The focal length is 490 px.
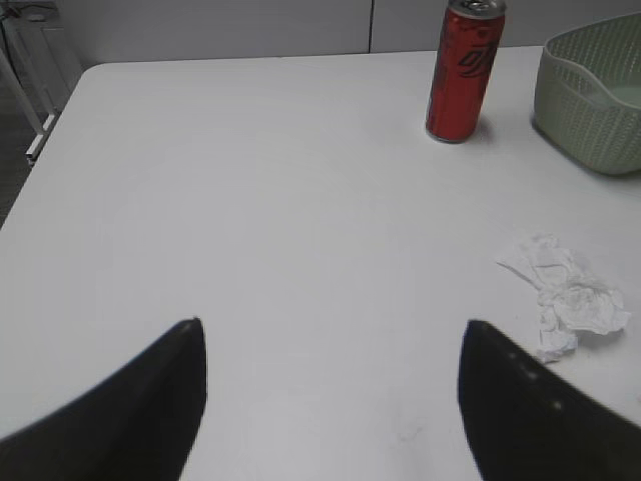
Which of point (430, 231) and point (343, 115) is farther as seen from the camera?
point (343, 115)

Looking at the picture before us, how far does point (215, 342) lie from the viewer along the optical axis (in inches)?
15.32

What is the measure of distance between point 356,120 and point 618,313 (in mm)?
341

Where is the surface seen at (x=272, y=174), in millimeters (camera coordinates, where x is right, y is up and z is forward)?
(-51, 53, 528)

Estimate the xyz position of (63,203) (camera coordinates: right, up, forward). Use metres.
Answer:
(-0.261, 0.021, 0.505)

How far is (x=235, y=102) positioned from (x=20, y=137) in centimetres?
146.8

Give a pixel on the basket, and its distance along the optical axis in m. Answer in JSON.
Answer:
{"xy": [581, 95], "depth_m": 0.485}

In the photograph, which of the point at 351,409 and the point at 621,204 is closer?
the point at 351,409

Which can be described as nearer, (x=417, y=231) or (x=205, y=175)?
(x=417, y=231)

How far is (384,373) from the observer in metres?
0.367

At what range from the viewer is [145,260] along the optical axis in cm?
45.0

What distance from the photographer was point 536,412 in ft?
0.268

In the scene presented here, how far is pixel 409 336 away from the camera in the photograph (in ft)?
1.274

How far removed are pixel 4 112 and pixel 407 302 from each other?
196.8cm

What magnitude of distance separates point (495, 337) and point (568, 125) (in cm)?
47.5

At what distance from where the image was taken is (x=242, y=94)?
2.101 ft

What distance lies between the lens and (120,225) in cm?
48.1

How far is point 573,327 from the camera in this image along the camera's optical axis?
374mm
